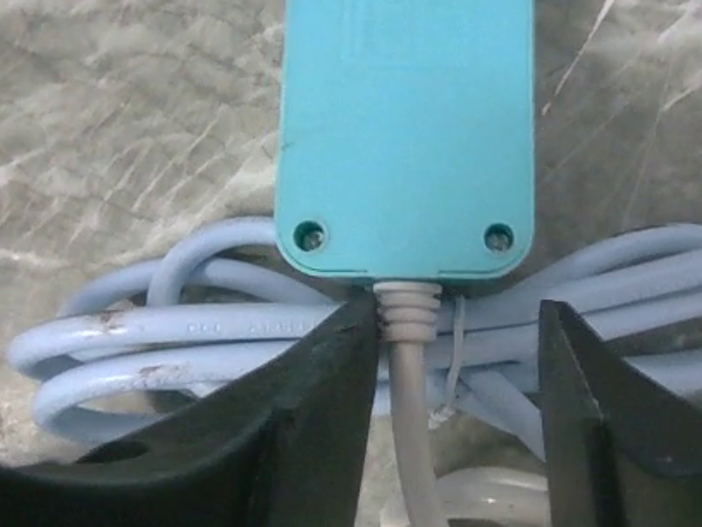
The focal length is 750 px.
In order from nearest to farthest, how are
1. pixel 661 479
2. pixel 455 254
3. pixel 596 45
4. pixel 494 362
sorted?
pixel 661 479
pixel 455 254
pixel 494 362
pixel 596 45

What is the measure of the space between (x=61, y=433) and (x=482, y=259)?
99mm

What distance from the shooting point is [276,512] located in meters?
0.08

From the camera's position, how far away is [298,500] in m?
0.09

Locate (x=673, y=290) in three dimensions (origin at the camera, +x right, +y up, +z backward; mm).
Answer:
(68, -6, -149)

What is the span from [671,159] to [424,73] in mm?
81

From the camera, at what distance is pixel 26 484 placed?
0.04 meters

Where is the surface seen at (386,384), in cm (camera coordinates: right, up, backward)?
(0.8, -2.6, -16.1)

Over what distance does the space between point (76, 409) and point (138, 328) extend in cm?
3.0

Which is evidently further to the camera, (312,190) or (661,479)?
(312,190)

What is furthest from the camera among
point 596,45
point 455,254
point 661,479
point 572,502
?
point 596,45

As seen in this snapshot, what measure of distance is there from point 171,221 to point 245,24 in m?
0.05

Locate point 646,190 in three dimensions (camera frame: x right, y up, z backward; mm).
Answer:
(76, 19, -184)

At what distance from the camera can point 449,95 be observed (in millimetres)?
141

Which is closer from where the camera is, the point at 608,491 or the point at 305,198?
the point at 608,491

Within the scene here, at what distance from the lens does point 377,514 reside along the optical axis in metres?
0.20

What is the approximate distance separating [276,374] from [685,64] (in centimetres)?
14.0

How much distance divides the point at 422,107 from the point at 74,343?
83 mm

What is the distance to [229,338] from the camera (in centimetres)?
15.7

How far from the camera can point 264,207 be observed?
19.8cm

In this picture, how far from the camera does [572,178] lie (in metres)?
0.19

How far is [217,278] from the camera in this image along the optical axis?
19.0cm

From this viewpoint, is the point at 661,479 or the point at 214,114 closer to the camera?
the point at 661,479
